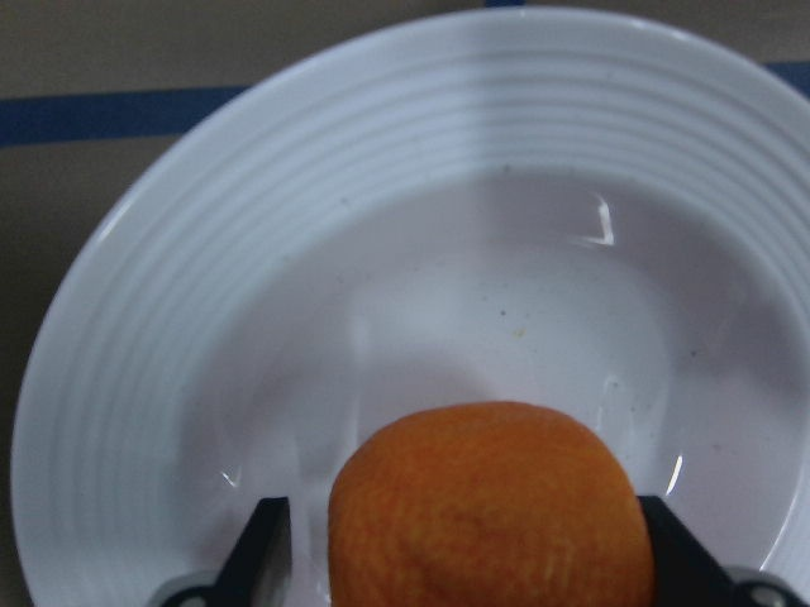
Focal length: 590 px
**Question:** Should the end effector go left or right so it's aligned with the round plate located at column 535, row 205? Reply in plain English.
**Answer:** Confirmed: right.

**Question:** vertical distance from gripper axis to the round plate (tool frame)? Reply in plain English.
**Answer:** Moving 83 millimetres up aligns it.

